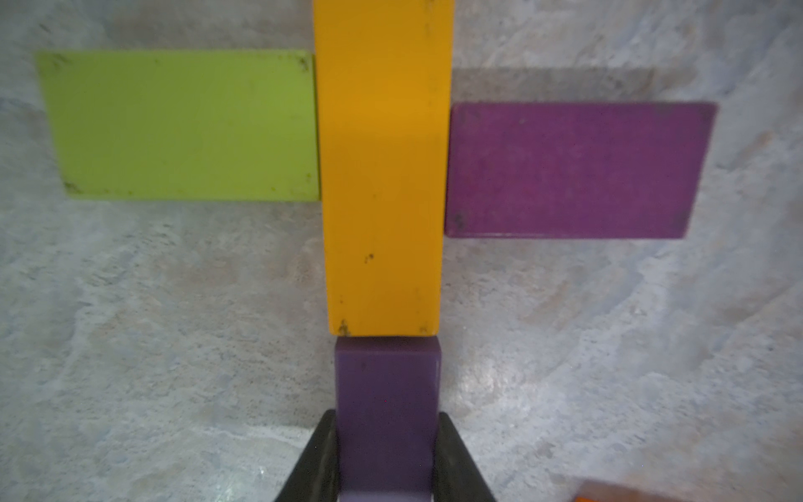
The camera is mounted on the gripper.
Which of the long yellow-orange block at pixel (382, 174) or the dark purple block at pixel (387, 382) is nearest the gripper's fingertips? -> dark purple block
